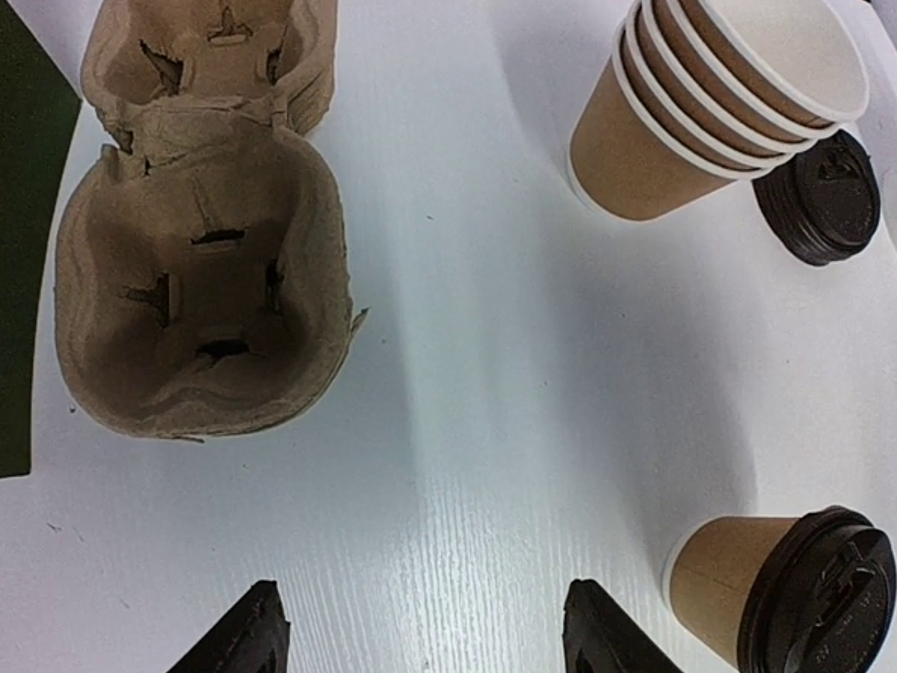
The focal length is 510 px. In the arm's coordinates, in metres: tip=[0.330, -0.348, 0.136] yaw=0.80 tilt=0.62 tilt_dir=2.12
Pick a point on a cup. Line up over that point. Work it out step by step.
Cup: pixel (784, 602)
Where the gripper would land: (377, 507)
Gap right in the picture ≈ 0.137 m
Gap up in the picture ≈ -0.033 m
Picture right, in the arm's axes = (cos(yaw), sin(yaw)) = (cos(0.80), sin(0.80)) = (0.697, 0.717)
Picture up, in the arm's axes = (-sin(yaw), cos(yaw)) = (-0.717, 0.697)
Move = gap right * picture right + gap up * picture up = 0.137 * (0.697, 0.717) + (-0.033) * (-0.717, 0.697) = (0.119, 0.075) m
New position = tip + move = (0.330, -0.348) + (0.119, 0.075) = (0.449, -0.273) m
Length of the move = sqrt(0.119^2 + 0.075^2) = 0.141 m
Already lined up (within 0.02 m)? 0.141 >= 0.02, so no
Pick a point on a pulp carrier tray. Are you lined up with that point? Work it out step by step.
Pulp carrier tray: pixel (188, 278)
Where the gripper would land: (377, 507)
Gap right in the picture ≈ -0.081 m
Gap up in the picture ≈ 0.093 m
Picture right, in the arm's axes = (cos(yaw), sin(yaw)) = (cos(0.80), sin(0.80)) = (0.697, 0.717)
Picture up, in the arm's axes = (-sin(yaw), cos(yaw)) = (-0.717, 0.697)
Move = gap right * picture right + gap up * picture up = -0.081 * (0.697, 0.717) + 0.093 * (-0.717, 0.697) = (-0.123, 0.007) m
New position = tip + move = (0.330, -0.348) + (-0.123, 0.007) = (0.207, -0.341) m
Length of the move = sqrt((-0.123)^2 + 0.007^2) = 0.123 m
Lined up (within 0.02 m)? 0.123 >= 0.02, so no
